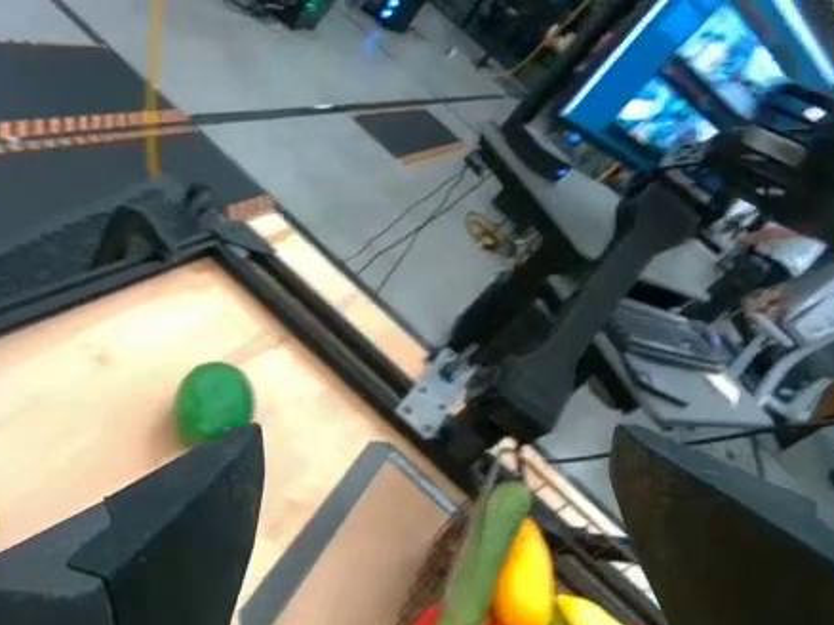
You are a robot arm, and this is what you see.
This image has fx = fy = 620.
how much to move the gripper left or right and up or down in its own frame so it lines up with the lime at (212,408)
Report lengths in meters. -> left: 0.146, down: 0.158
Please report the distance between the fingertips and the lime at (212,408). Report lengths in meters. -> 0.411
